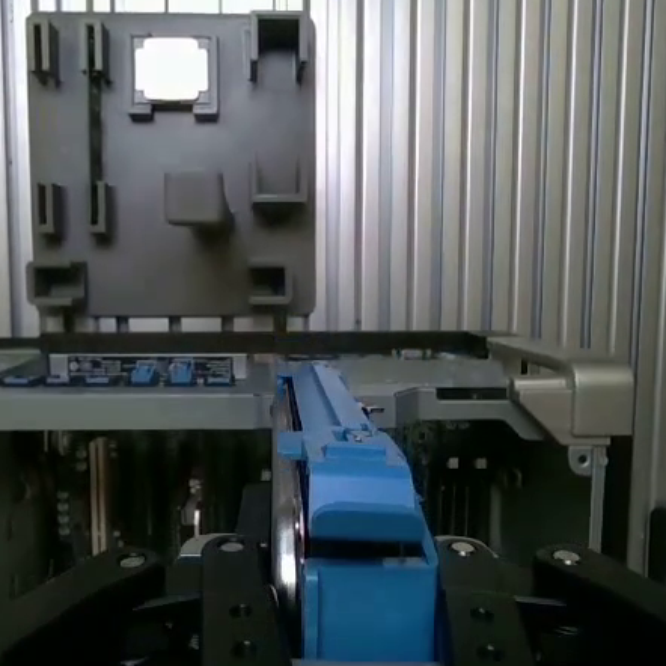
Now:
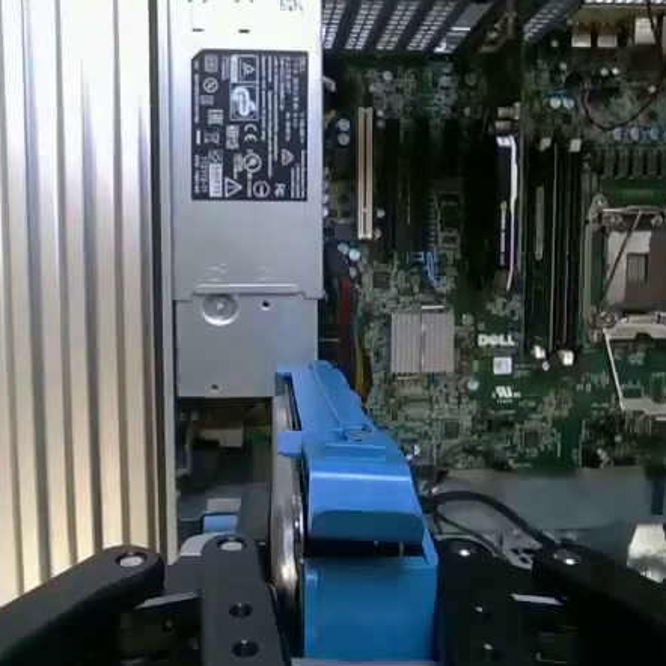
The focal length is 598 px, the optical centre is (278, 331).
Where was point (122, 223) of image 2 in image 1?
out of view
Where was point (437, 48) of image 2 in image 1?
hidden
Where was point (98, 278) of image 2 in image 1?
out of view
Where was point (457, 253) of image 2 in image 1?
hidden
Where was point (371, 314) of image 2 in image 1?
hidden
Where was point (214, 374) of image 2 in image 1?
out of view
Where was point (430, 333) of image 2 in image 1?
hidden
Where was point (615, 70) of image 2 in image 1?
hidden
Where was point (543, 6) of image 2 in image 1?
hidden
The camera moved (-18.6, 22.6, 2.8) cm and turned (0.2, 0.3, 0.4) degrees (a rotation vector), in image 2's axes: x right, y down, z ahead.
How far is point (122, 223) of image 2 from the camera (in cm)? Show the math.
Match in image 1: out of view, so can't triangulate
Estimated depth ≈ 42.0 cm
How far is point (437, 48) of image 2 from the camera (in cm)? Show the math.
Match in image 1: hidden, so can't triangulate
Estimated depth ≈ 38.5 cm
